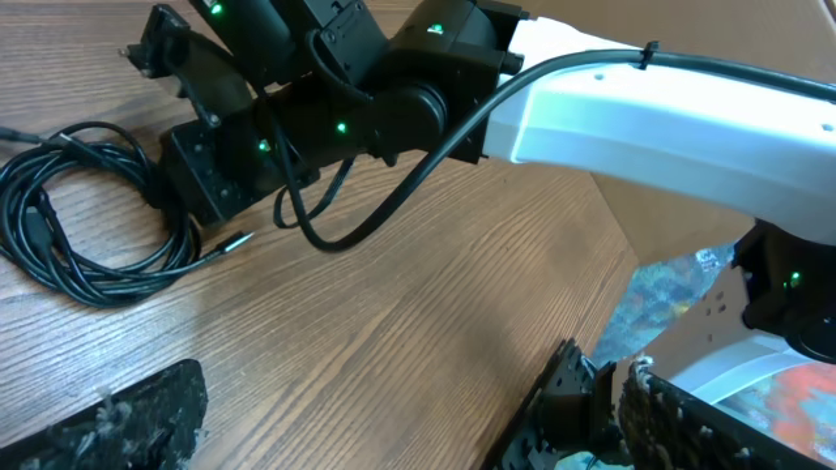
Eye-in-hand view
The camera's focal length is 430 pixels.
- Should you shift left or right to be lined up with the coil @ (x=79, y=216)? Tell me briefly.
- Left, I think.
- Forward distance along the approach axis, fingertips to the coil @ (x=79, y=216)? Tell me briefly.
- Around 8.5 in forward.
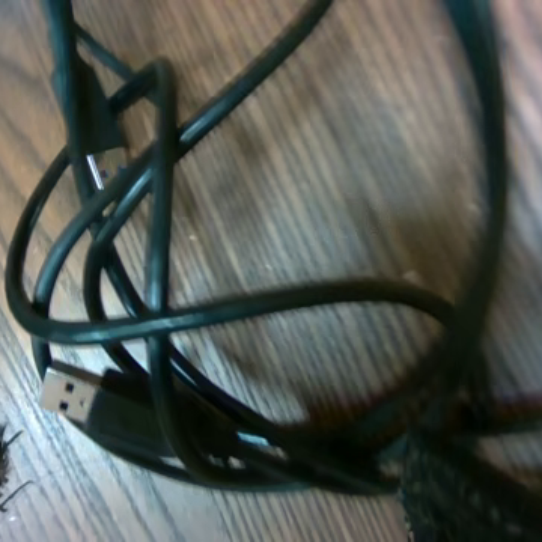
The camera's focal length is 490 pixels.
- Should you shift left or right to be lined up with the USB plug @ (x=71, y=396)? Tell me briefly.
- Left, I think.
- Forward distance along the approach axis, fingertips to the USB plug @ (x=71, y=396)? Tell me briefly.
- Around 0.7 in forward.
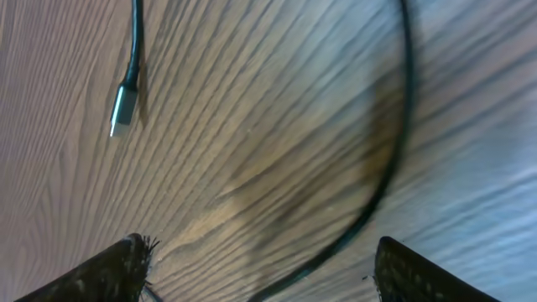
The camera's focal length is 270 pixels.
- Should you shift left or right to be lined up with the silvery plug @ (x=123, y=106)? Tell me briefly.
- Left, I think.
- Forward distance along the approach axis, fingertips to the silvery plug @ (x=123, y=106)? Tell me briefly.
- Around 3.5 in forward.
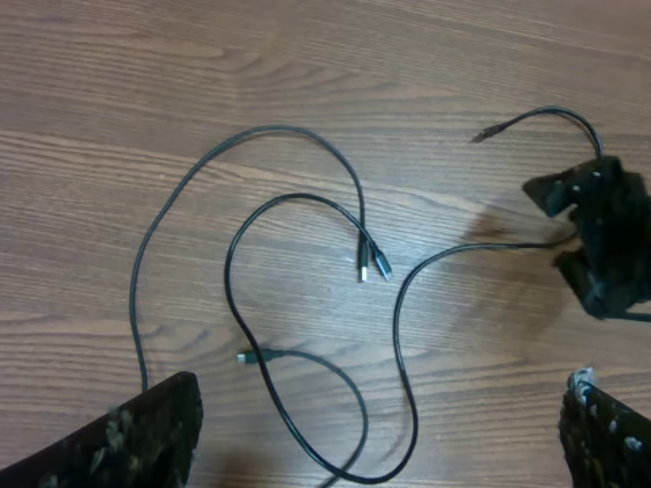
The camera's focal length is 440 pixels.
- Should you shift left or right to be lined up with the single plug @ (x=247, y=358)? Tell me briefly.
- Left, I think.
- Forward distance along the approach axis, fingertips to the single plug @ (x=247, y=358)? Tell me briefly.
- Around 9.6 in forward.
